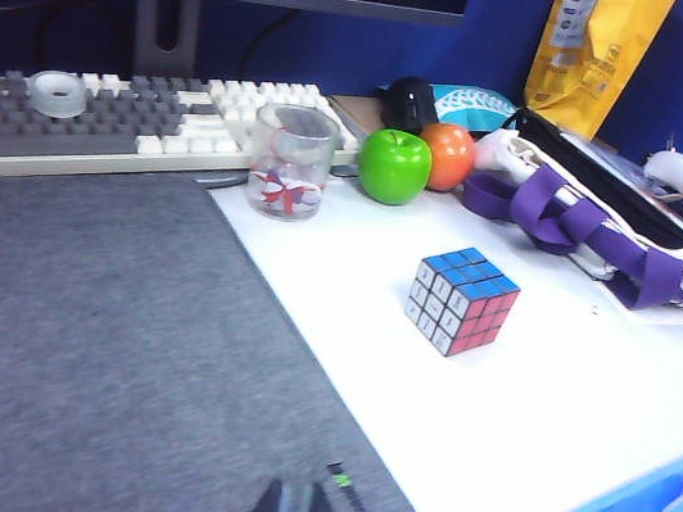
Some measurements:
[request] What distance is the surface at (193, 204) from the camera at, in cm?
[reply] 51
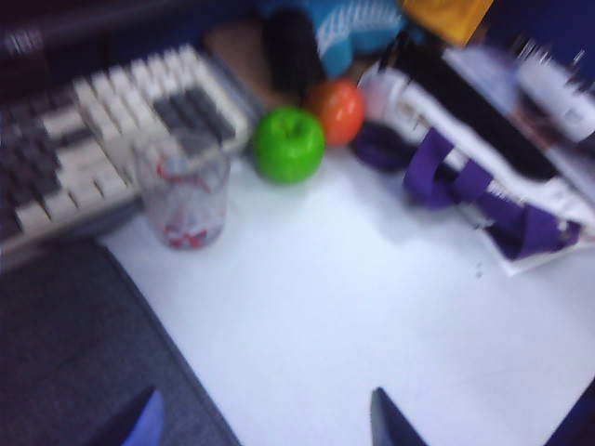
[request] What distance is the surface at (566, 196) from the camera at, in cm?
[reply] 49
